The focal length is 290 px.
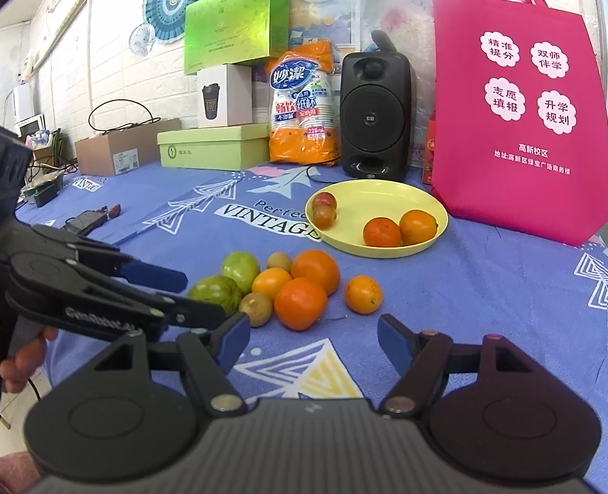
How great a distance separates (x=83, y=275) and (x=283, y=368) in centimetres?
13.8

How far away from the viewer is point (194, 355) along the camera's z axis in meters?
0.07

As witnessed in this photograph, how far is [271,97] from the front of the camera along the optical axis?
1.918 feet

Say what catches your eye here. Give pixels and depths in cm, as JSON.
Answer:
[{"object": "yellow plate", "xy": [373, 251], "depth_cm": 30.5}]

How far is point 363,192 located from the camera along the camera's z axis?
1.472ft

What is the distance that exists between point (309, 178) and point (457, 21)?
1.296 feet

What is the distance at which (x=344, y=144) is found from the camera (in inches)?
20.27

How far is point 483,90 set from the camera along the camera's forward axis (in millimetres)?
330

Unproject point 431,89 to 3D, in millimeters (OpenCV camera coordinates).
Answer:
(256, -318, 496)

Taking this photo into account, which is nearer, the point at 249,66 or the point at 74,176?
the point at 249,66

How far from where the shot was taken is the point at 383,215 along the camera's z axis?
0.39 meters

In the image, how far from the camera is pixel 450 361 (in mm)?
80

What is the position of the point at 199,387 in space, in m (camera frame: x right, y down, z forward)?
(-0.025, 0.033, 0.061)

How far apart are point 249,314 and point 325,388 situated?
0.08 m

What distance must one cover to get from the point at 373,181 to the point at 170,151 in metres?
0.51

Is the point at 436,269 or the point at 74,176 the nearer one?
the point at 436,269

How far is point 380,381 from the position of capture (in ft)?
0.56

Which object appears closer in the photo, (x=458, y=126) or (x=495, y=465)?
(x=495, y=465)
